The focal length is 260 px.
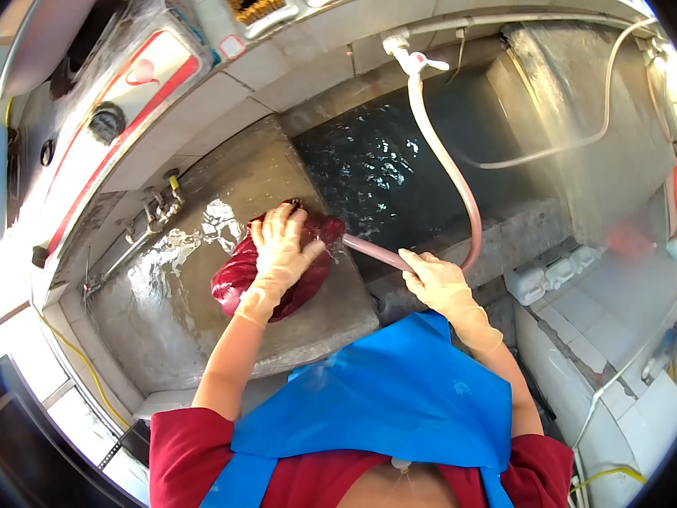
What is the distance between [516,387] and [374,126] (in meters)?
0.708

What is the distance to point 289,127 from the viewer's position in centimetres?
56.3

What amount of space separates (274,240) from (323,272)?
147mm

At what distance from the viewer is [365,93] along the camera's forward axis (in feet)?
1.715

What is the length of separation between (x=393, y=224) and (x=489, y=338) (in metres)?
0.449

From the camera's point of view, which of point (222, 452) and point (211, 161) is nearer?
point (222, 452)

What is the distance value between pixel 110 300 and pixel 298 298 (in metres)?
0.820

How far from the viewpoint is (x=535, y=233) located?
57.4 cm

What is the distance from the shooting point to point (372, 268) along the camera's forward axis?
65.8 cm

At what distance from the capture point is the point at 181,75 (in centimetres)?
18.6

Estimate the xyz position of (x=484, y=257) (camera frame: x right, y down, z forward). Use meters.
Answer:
(0.386, 0.012, 0.611)

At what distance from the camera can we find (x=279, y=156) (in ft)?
1.774

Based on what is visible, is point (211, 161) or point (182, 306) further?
point (182, 306)

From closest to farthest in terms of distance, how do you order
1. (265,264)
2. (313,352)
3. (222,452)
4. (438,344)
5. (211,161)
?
(222,452) → (438,344) → (265,264) → (211,161) → (313,352)

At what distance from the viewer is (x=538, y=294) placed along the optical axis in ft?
3.366

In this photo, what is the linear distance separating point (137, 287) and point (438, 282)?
2.949 feet

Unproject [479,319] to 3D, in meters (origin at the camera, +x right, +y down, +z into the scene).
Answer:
(0.225, 0.105, 0.363)

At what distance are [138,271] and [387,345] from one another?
787 millimetres

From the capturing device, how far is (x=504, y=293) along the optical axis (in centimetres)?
129.8

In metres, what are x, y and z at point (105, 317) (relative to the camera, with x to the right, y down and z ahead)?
(-0.975, 0.286, 0.746)

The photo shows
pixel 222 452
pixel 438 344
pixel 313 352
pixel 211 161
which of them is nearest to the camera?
pixel 222 452

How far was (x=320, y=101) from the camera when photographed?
0.534 metres
